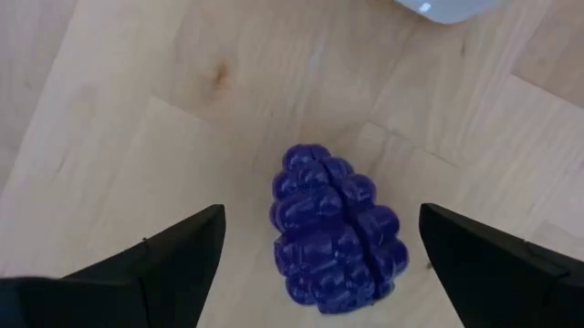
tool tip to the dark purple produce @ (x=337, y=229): 0.015 m
